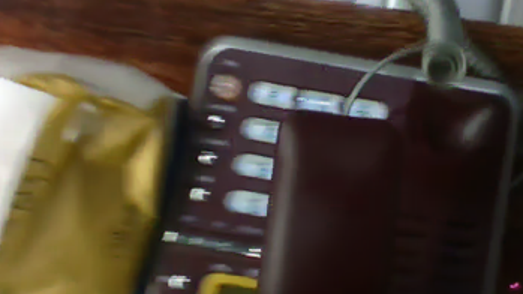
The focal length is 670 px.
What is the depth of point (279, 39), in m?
0.368
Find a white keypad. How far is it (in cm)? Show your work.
Position in the image: (268, 95)
Edges: (248, 91), (294, 98)
Size in the image = √((294 − 248)² + (98 − 91)²) = 47 px
Physical size ≈ 2.3 cm
Distance from the camera = focal length × physical size ÷ size in the image = 670 × 2.3 ÷ 47 = 32.8 cm
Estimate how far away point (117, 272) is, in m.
0.309
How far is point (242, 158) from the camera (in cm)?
33.6
